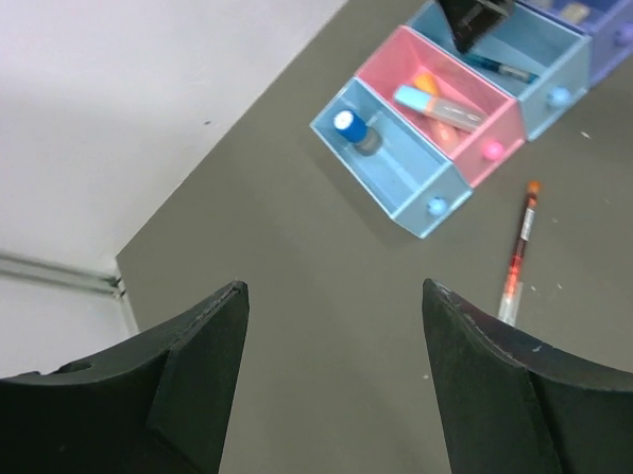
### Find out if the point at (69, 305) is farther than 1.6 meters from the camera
Nope

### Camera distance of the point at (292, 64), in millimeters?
Approximately 633 millimeters

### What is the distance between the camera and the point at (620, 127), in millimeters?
Approximately 369 millimeters

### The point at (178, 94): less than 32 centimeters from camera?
Nope

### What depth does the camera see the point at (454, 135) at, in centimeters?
Approximately 43.9 centimeters

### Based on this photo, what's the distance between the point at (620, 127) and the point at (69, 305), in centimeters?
Approximately 76.6 centimeters

